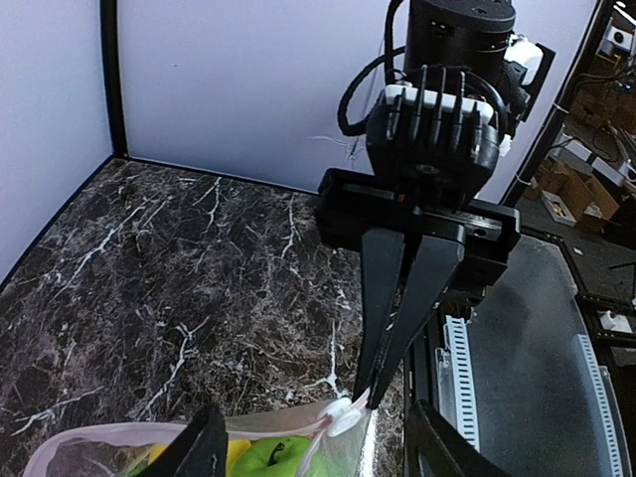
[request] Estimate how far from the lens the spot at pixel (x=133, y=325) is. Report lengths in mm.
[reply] The spot at pixel (x=133, y=325) sits about 458 millimetres away.
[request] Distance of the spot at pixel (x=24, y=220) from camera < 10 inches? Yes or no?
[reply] No
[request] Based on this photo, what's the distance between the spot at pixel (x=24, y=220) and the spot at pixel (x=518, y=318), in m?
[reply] About 1.002 metres.
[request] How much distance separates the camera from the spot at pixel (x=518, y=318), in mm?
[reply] 595 millimetres.
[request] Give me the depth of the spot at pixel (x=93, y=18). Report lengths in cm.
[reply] It's about 52.9 centimetres away.
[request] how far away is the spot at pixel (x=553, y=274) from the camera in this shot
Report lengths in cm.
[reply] That's 71.5 centimetres.
